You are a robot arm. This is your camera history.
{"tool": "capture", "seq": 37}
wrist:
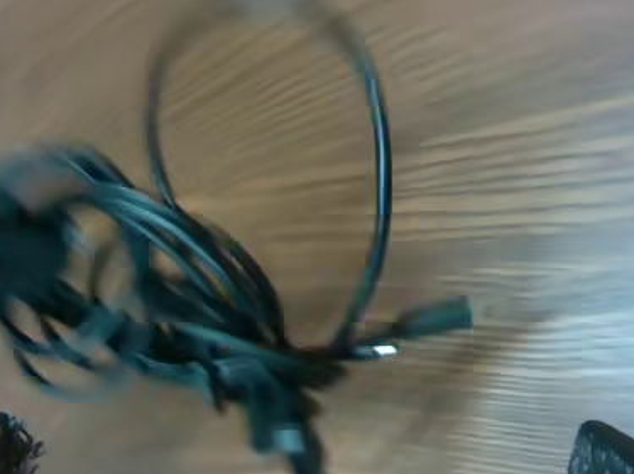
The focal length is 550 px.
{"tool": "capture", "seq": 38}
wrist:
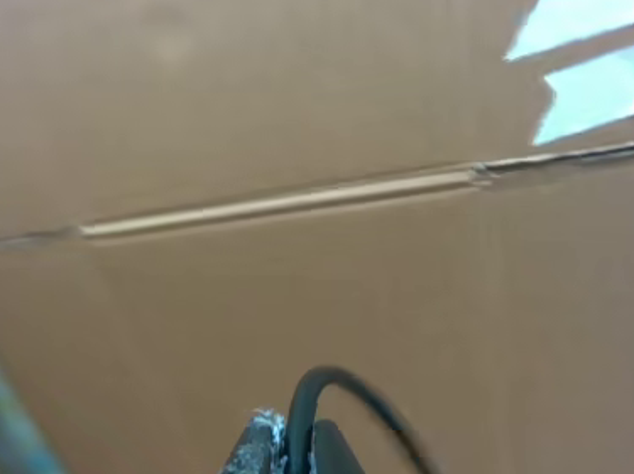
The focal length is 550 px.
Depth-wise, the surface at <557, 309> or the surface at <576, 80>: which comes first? That would be the surface at <576, 80>.
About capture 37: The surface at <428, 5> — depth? Its depth is about 297 mm.
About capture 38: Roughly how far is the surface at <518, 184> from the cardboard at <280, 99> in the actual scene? The distance is about 195 mm.
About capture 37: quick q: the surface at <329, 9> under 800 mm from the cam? yes
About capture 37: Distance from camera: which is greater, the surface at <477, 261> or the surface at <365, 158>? The surface at <365, 158>, it's more distant.
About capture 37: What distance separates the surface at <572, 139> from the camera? Estimated at 236 mm.
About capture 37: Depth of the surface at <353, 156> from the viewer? The depth is 307 mm.
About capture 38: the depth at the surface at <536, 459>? Close to 575 mm.
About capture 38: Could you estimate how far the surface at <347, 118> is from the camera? About 416 mm.
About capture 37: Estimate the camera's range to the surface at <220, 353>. Depth: 163 mm.
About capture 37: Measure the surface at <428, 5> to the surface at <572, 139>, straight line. ~114 mm
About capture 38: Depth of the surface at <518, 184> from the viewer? Close to 427 mm.
